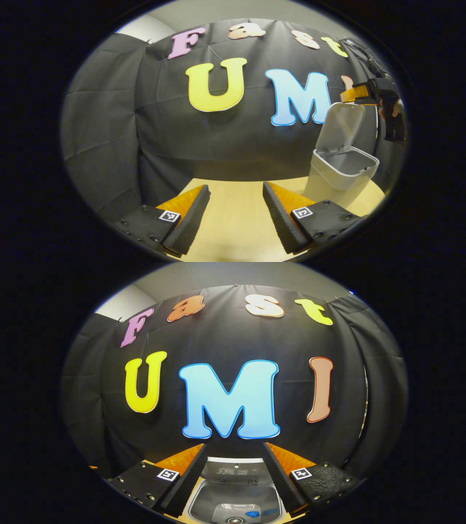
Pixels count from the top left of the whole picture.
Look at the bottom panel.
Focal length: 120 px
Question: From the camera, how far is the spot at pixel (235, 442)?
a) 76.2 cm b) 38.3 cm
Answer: b) 38.3 cm

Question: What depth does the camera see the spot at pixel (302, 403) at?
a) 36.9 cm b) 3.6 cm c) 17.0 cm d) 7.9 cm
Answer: a) 36.9 cm

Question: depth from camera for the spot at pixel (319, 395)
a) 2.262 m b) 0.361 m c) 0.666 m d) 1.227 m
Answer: b) 0.361 m

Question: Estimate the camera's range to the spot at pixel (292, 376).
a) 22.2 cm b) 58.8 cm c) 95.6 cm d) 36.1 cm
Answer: d) 36.1 cm

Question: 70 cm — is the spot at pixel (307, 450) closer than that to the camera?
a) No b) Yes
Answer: b) Yes

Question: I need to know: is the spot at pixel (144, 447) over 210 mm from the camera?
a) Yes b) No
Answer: a) Yes

